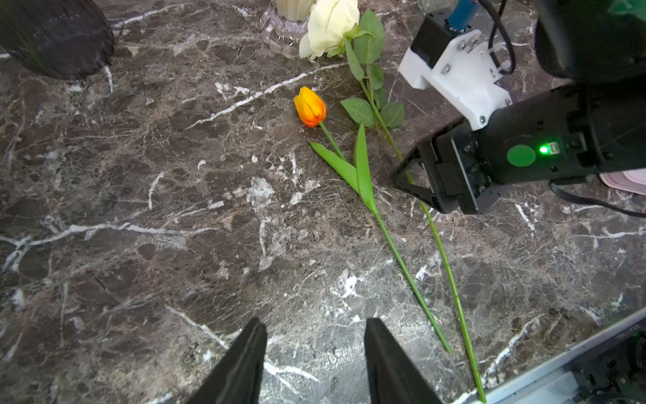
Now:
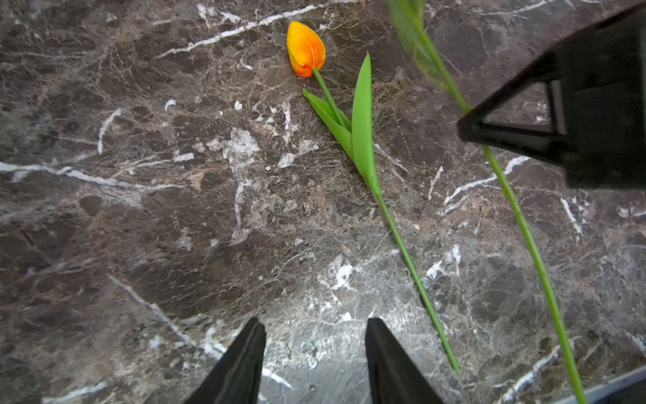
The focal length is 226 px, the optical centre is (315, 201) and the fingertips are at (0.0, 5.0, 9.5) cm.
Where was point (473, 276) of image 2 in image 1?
[453, 275]
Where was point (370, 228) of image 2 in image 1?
[367, 245]
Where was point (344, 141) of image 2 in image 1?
[349, 175]
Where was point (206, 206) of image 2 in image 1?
[237, 242]
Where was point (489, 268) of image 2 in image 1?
[464, 267]
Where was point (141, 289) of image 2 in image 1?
[193, 314]
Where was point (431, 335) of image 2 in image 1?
[424, 326]
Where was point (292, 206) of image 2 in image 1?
[304, 234]
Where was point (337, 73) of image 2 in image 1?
[329, 125]
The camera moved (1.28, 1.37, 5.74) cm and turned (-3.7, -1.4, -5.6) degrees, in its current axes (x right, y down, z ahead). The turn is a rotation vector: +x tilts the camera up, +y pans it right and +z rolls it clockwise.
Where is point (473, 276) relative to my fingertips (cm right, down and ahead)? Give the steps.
In image 1: (453, 275)
Lens distortion: small
Corrected for the turn = (453, 275) rotated by (3.7, 1.4, 5.6) degrees = (451, 273)
Parallax in x = 451 − 473 = -22 px
Pixels from centre = 451 − 315 = 136 px
Depth = (focal length × move right − pixels from centre × move ahead) / parallax = (226 × 1.28 − 136 × 5.74) / (-22) = (289.28 − 780.64) / (-22) = -491.36 / (-22) = 22.3 cm
Right of the camera ≈ 15.6 cm
Down from the camera ≈ 7.0 cm
From the fingertips = (right, down, depth) − fingertips = (15.6, 7.0, 22.3) − (0.0, 5.0, 9.5) = (15.6, 2.0, 12.8) cm
If I closed now, would that point be between the fingertips? no
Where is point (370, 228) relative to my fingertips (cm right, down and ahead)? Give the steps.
In image 1: (367, 245)
Lens distortion: small
Corrected for the turn = (367, 245) rotated by (3.7, 1.4, 5.6) degrees = (368, 235)
Parallax in y = 235 − 228 = 7 px, too small to triangulate
Estimated depth ≈ 21.8 cm
Right of the camera = (x − centre x) × depth / focal length = (370 − 315) × 21.8 / 226 = 5.3 cm
Down from the camera = (y − centre y) × depth / focal length = (228 − 201) × 21.8 / 226 = 2.6 cm
From the fingertips = (right, down, depth) − fingertips = (5.3, 2.6, 21.8) − (0.0, 5.0, 9.5) = (5.3, -2.4, 12.3) cm
If I closed now, would that point be between the fingertips? no
